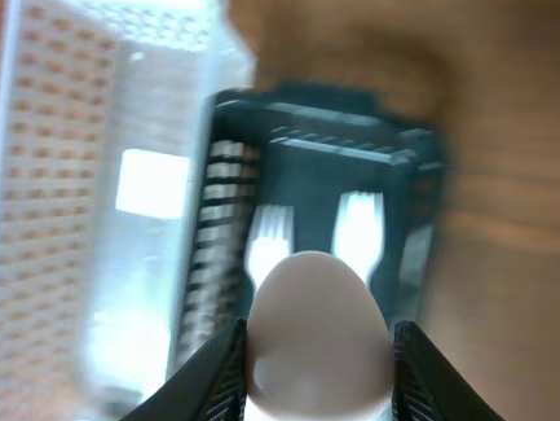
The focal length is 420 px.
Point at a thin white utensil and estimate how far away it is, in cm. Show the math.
Position in the image: (361, 215)
Edge pixels: (334, 238), (383, 238)
Span in the image = 383 - 334 = 49 px
True span: about 3.3 cm
Distance = focal length * true span / span in the image = 420 * 3.3 / 49 = 28.3 cm
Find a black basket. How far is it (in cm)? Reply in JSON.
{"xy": [309, 144], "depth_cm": 28.7}
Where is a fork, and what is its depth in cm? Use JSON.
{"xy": [268, 240], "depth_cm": 29.1}
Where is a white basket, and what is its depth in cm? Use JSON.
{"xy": [124, 47], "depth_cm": 30.8}
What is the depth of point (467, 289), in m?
0.28
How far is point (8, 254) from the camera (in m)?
0.25
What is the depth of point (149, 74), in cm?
30.6
